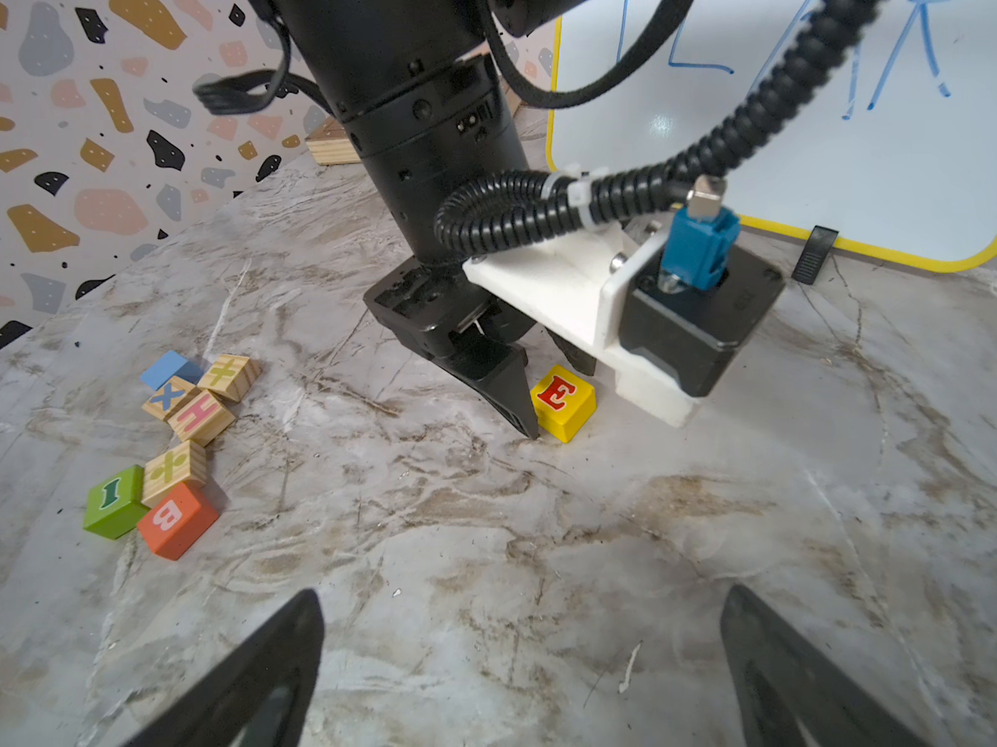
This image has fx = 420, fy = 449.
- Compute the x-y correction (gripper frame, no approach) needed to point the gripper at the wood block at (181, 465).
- 21.5 centimeters left, 7.7 centimeters down.
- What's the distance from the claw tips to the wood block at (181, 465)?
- Around 27.0 centimeters.
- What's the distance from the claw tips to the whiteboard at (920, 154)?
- Around 28.8 centimeters.
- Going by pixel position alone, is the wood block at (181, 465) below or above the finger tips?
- Above.
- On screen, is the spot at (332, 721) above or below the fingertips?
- Below.
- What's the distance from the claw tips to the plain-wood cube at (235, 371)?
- Around 29.8 centimeters.
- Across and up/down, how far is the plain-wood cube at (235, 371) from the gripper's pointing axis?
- 21.0 centimeters left, 4.8 centimeters down.
